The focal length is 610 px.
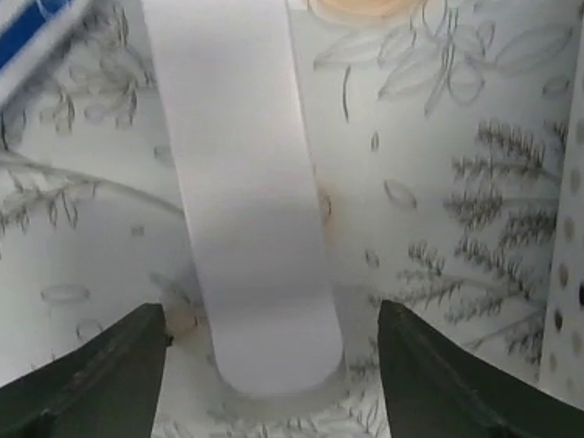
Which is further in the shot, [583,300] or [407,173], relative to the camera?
[407,173]

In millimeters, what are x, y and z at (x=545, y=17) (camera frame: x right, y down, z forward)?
(61, -49, 150)

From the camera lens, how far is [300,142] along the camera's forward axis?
0.147 metres

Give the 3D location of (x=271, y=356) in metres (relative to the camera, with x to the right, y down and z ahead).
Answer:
(-0.006, 0.036, 0.158)

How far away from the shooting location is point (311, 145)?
149mm

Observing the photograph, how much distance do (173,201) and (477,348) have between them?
0.090 m

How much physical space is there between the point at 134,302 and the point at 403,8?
96mm

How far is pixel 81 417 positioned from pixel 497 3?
129 mm

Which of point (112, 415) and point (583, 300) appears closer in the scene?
point (112, 415)

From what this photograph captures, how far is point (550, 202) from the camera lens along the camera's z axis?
0.160 m

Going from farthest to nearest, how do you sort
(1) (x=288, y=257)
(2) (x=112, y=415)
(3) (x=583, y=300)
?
(1) (x=288, y=257) → (3) (x=583, y=300) → (2) (x=112, y=415)

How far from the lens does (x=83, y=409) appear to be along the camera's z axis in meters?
0.087

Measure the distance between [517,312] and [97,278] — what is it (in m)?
0.111

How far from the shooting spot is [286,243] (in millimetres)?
152

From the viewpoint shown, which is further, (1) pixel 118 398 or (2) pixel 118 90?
(2) pixel 118 90

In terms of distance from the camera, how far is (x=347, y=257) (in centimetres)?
15.5

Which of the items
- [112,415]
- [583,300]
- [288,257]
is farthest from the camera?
[288,257]

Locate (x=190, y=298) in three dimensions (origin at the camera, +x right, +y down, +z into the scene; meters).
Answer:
(-0.026, 0.020, 0.152)

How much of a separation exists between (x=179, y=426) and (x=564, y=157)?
0.401ft

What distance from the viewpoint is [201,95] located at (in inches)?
5.59

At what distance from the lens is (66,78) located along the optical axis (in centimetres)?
13.8

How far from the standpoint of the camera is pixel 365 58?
0.480ft

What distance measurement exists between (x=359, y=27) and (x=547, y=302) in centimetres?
8.2
